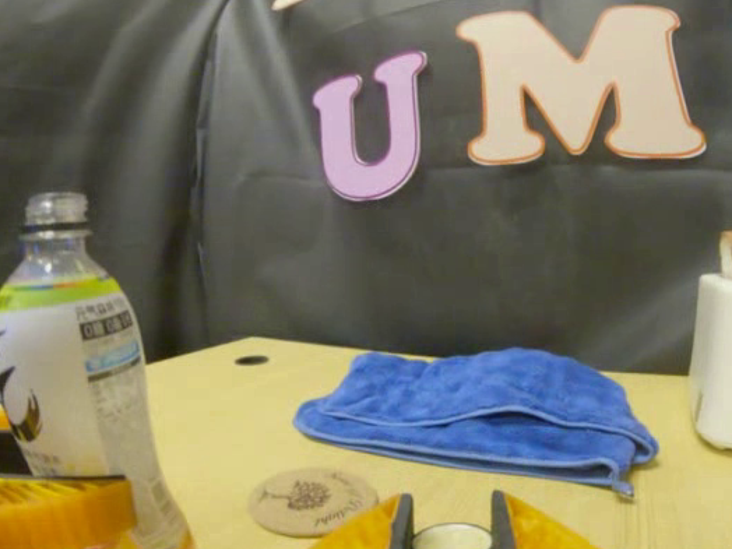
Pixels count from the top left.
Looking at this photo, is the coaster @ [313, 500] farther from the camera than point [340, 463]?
No
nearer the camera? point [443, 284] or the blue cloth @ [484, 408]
The blue cloth @ [484, 408]
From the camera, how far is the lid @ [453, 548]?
4.2 inches
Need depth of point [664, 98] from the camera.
20.3 inches
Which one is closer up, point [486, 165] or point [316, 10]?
Point [486, 165]
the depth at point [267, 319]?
38.8 inches
